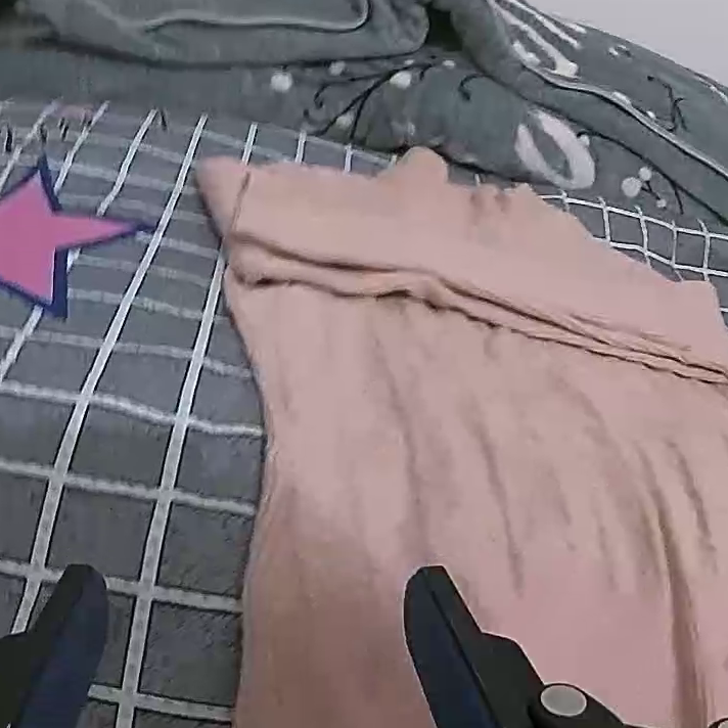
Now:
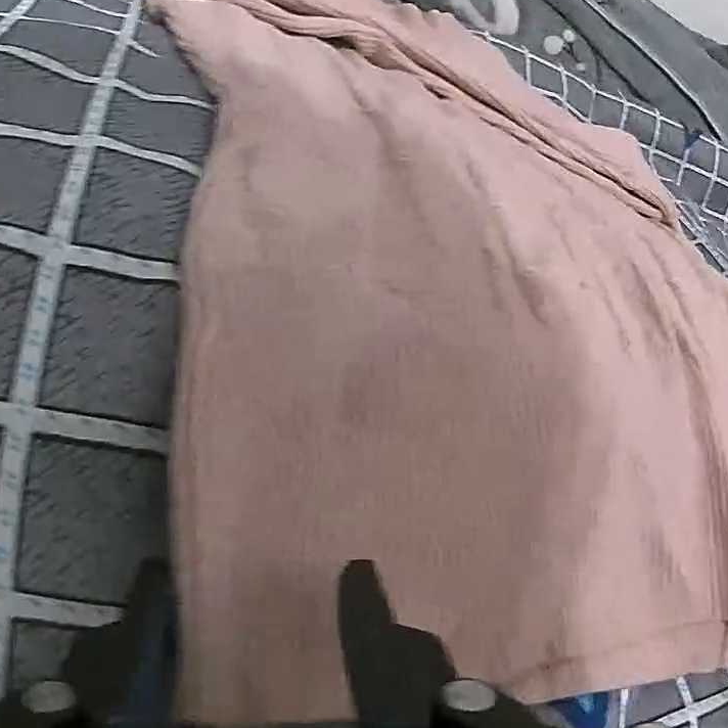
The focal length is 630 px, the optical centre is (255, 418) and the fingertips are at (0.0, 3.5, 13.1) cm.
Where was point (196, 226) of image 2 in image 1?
[241, 567]
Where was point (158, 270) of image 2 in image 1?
[216, 602]
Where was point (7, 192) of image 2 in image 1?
[111, 545]
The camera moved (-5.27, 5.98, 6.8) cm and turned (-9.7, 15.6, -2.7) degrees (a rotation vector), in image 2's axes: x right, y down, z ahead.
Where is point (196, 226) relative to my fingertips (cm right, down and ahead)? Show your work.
Same point in image 1: (241, 567)
Lens distortion: small
With the camera's turn undone = (241, 567) rotated by (9.7, -15.6, 2.7) degrees = (61, 456)
Disparity in y = 456 - 226 = 230 px
Pixels from centre = 456 - 418 = 38 px
Depth = (focal length × move down - pixels from centre × move ahead) / disparity = (630 × 5.98 - 38 × 6.8) / 230 = (3767.4 - 258.4) / 230 = 3509 / 230 = 15.3 cm
Right of the camera ≈ -1.5 cm
Down from the camera ≈ -4.8 cm
Offset = (right, down, depth) - fingertips = (-1.5, -4.8, 15.3) - (0.0, 3.5, 13.1) = (-1.5, -8.3, 2.2) cm
Between the fingers? no
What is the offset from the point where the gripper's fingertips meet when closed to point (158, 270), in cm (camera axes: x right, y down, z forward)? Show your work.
Same point in image 1: (216, 602)
Lens distortion: small
With the camera's turn undone = (216, 602) rotated by (9.7, -15.6, 2.7) degrees = (34, 491)
Disparity in y = 491 - 270 = 221 px
Pixels from centre = 491 - 418 = 73 px
Depth = (focal length × move down - pixels from centre × move ahead) / disparity = (630 × 5.98 - 73 × 6.8) / 221 = (3767.4 - 496.4) / 221 = 3271 / 221 = 14.8 cm
Right of the camera = (x - centre x) × depth / focal length = (158 - 255) × 14.8 / 630 = -2.3 cm
Down from the camera = (y - centre y) × depth / focal length = (270 - 418) × 14.8 / 630 = -3.5 cm
Offset = (right, down, depth) - fingertips = (-2.3, -3.5, 14.8) - (0.0, 3.5, 13.1) = (-2.3, -7.0, 1.7) cm
Between the fingers? no
